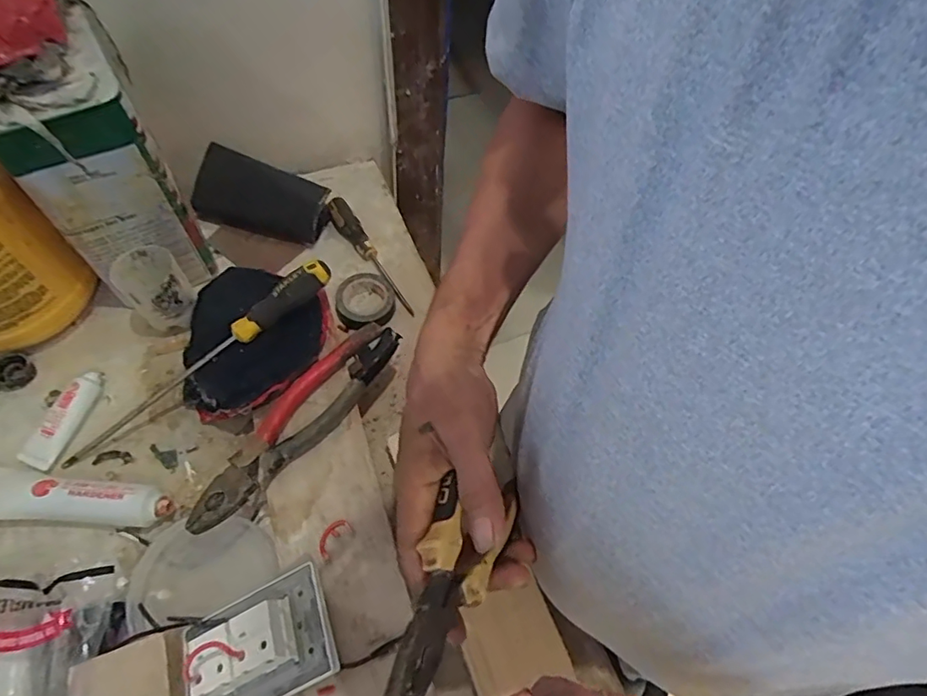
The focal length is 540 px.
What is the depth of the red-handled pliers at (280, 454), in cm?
47.3
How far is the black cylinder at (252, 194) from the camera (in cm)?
63.2
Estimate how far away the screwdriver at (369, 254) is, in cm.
62.3
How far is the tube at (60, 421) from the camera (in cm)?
51.1
